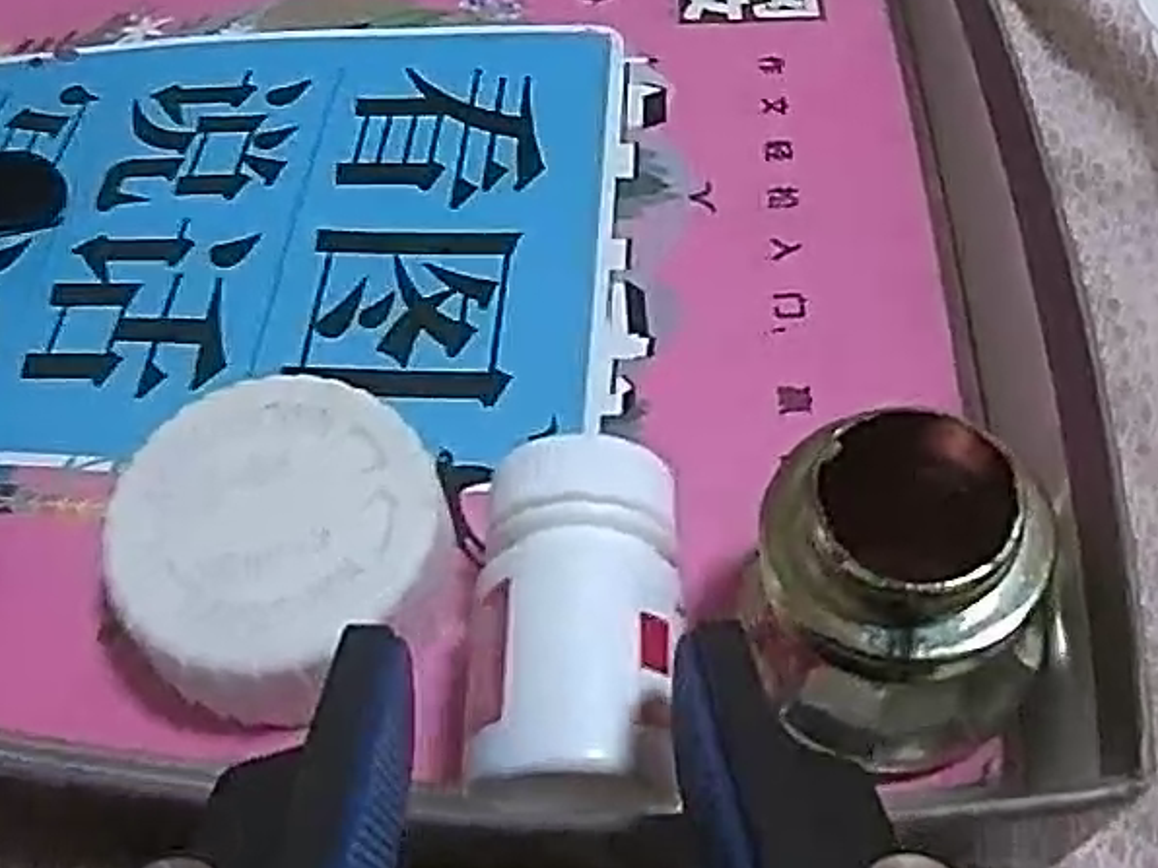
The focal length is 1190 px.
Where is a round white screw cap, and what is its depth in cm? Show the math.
Position in the image: (274, 552)
Edges: (120, 633), (434, 459)
Apparent size = √((434 - 120)² + (633 - 459)²) = 359 px
Physical size ≈ 4.9 cm
Depth = focal length · physical size / apparent size = 1190 · 4.9 / 359 = 16.2 cm
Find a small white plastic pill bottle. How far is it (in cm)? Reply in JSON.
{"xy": [576, 610], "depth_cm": 13.7}
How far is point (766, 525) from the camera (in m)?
0.14
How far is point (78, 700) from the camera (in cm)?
16.2
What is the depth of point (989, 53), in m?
0.20
